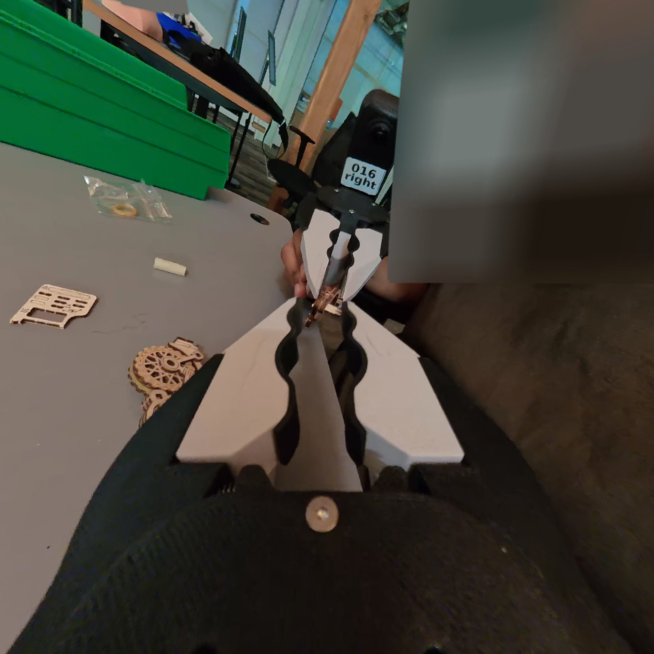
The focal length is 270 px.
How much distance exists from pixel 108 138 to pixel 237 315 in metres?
0.26

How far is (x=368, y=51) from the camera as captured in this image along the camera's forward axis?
452.2 centimetres

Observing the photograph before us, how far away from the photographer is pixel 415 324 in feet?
0.97

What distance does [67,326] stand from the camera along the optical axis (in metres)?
0.17

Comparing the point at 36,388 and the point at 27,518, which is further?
the point at 36,388

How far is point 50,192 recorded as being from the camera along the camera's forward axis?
253mm

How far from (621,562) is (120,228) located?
41.3cm

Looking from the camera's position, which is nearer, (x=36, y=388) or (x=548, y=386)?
(x=36, y=388)

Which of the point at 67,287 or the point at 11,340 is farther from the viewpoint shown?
the point at 67,287

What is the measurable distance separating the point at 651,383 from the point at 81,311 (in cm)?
32.9

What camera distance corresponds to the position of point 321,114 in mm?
2284

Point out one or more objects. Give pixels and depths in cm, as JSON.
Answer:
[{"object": "plastic bag", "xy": [124, 201], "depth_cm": 28.9}]

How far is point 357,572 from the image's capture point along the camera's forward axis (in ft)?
0.14

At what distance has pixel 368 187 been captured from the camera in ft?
0.90

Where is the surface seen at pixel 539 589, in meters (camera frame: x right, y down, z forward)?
(0.032, 0.040, 0.042)

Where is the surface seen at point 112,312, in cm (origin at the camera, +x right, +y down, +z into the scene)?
(-15.1, -1.0, 19.4)

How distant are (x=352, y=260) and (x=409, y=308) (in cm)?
21.5

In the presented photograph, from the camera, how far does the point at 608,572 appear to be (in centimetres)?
12.4
